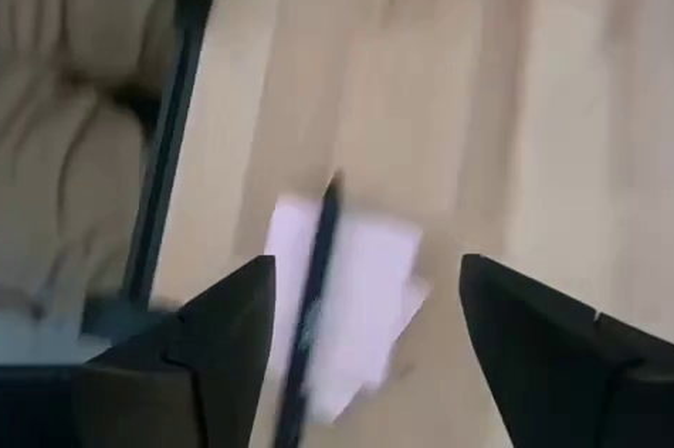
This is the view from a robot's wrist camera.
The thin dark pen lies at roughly 9.3 in from the camera.
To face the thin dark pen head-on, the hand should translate 1.1 in to the left and 5.4 in down.
